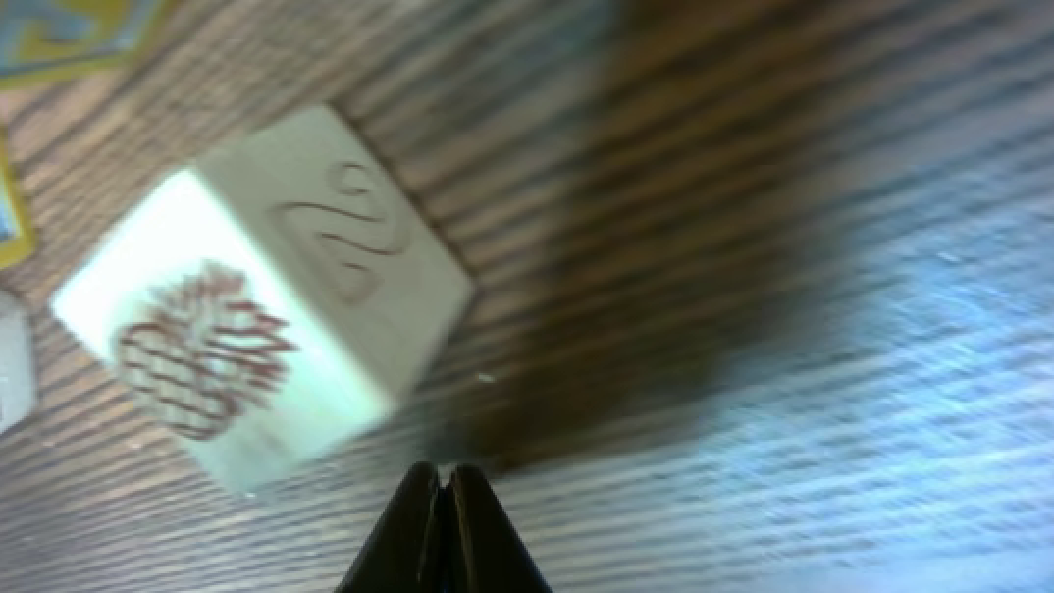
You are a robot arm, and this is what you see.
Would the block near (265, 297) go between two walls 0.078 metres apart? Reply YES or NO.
YES
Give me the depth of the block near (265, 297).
~0.06 metres
